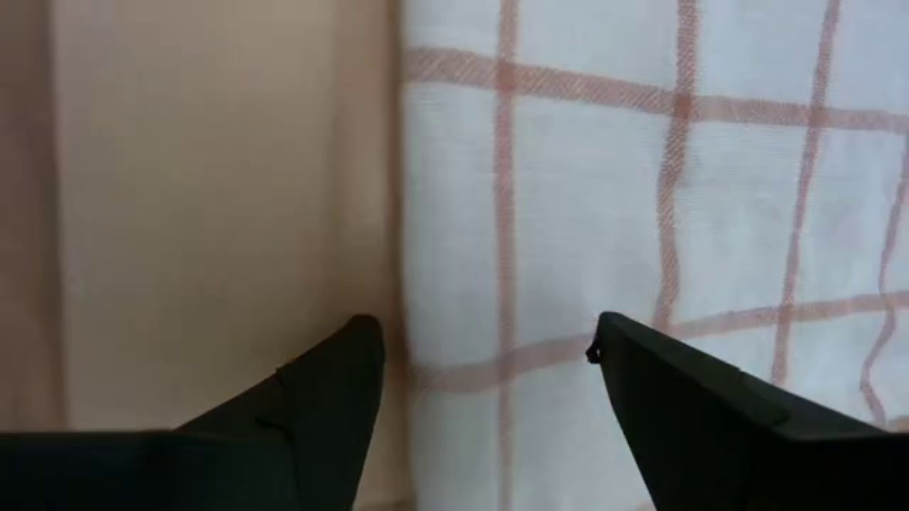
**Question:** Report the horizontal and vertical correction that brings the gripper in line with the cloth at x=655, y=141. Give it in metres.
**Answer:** Needs 0.045 meters to the right and 0.041 meters up to point at the cloth at x=655, y=141.

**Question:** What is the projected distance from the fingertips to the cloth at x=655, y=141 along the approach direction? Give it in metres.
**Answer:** That'd be 0.033 meters.

